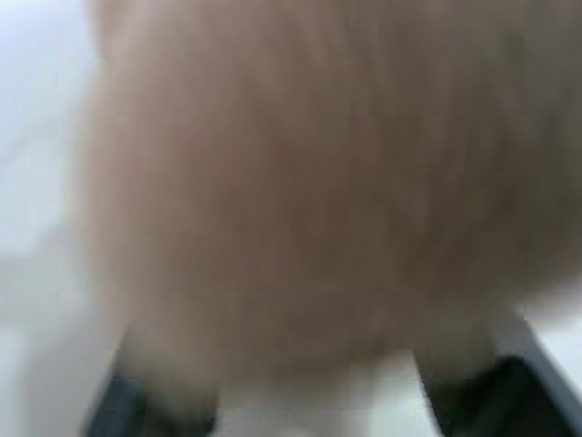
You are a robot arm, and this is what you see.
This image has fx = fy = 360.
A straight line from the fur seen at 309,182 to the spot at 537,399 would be 5.4cm long.
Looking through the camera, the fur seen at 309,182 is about 5.7cm away.
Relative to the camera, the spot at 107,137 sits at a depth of 6.1cm.
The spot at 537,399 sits 6.1cm from the camera.
